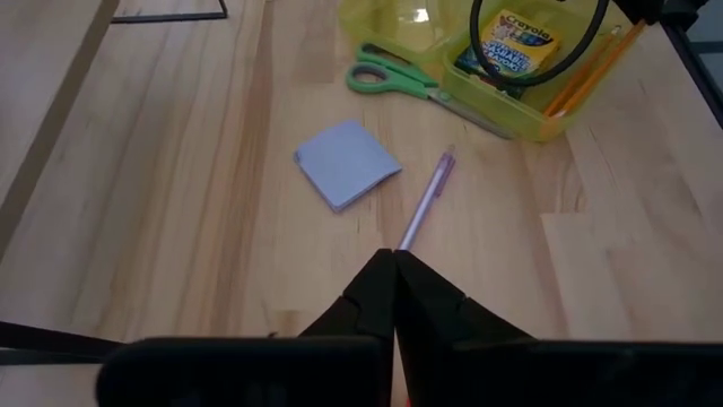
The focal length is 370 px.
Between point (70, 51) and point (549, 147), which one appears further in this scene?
point (549, 147)

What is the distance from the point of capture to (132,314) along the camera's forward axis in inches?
11.24

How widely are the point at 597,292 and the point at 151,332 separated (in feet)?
1.142

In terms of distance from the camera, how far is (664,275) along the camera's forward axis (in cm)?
29.0

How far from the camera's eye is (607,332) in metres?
0.271

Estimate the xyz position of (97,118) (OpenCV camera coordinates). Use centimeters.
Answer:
(-28.1, -9.4, 38.2)

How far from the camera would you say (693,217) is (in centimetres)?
31.3

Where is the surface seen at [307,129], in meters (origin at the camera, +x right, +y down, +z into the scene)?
(-0.057, -0.078, 0.367)

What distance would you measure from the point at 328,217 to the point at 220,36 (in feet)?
0.929

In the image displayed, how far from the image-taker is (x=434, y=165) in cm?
34.3

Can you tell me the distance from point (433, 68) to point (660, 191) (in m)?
0.246

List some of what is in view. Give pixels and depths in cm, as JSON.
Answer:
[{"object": "crayon box", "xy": [516, 41], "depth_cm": 37.6}, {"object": "green-handled scissors", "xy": [412, 83], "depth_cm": 38.4}]

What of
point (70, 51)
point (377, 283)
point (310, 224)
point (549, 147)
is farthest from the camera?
point (549, 147)

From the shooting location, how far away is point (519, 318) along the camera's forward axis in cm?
27.8

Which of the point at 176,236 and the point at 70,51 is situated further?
the point at 176,236

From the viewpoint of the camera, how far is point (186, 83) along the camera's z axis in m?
0.403

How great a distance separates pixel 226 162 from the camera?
351 mm

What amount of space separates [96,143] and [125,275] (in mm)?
156
